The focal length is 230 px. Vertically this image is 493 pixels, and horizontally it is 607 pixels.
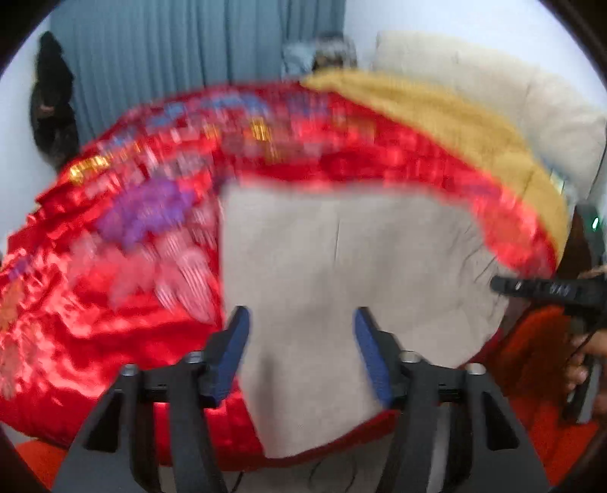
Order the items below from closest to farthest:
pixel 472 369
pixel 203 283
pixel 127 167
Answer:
pixel 472 369, pixel 203 283, pixel 127 167

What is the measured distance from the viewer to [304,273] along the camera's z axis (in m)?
0.229

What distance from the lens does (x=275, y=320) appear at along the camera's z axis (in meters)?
0.192

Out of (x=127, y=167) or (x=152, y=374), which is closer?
(x=152, y=374)

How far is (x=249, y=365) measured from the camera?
0.162 meters

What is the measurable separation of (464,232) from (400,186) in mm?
131

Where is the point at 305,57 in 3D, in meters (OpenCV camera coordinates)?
(0.052, -1.803, 1.618)

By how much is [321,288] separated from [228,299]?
3.44 inches

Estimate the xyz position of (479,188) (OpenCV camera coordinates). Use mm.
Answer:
(372, -128, 363)

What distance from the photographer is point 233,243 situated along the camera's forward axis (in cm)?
24.9

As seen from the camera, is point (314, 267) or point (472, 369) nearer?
point (472, 369)

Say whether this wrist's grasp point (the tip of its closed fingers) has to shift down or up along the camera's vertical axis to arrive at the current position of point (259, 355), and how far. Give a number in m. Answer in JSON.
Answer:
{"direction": "down", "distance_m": 0.048}

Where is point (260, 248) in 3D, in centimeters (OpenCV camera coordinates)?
(-4.2, -0.3, 24.8)

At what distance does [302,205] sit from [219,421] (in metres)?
0.244

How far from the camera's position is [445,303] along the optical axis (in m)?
0.204

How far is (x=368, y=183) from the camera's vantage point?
0.348m

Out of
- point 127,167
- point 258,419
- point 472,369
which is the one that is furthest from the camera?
point 127,167

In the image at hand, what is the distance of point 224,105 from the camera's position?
0.731 m

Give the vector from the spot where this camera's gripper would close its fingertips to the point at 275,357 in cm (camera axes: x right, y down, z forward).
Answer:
(-1.8, 4.8, 3.8)

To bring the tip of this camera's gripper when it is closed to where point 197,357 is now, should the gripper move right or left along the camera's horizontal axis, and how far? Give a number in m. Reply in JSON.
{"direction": "left", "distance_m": 0.039}

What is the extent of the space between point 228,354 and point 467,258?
0.292 meters

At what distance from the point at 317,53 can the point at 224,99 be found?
4.971 ft

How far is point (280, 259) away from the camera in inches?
9.47

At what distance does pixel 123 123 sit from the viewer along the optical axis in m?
0.810

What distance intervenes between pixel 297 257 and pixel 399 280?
0.359ft

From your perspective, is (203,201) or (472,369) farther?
(203,201)

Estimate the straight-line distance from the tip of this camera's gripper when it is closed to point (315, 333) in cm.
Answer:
6.6
